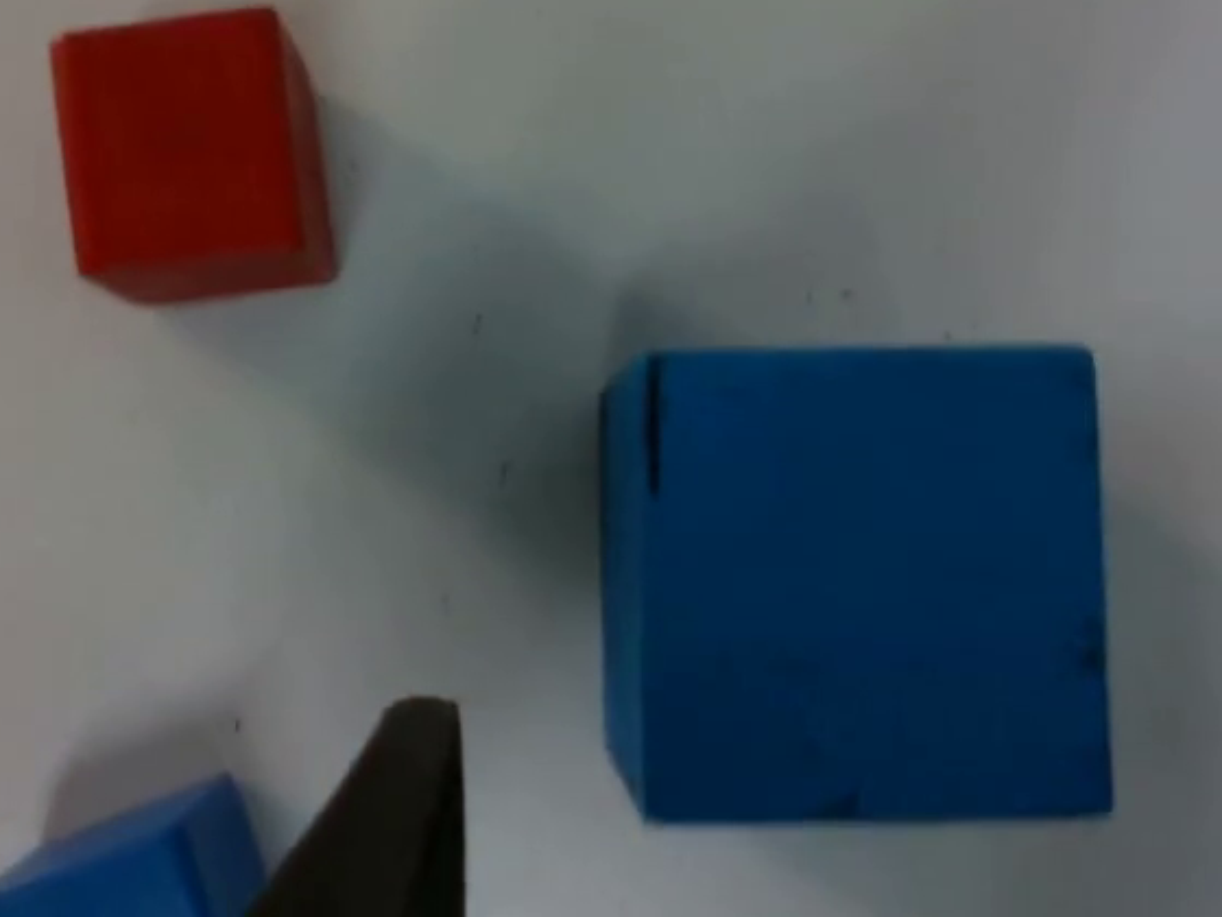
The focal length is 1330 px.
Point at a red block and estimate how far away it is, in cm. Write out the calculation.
Location: (186, 140)
Edges: (173, 19), (212, 298)
Size in the image = sqrt((212 - 173)^2 + (298 - 19)^2) = 282 px
Actual size: about 3.8 cm
Depth = focal length * actual size / size in the image = 1330 * 3.8 / 282 = 17.9 cm
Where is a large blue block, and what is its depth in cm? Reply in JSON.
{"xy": [852, 577], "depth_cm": 14.2}
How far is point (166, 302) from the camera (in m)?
0.192
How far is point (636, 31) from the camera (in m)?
0.200
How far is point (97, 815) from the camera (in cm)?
18.9
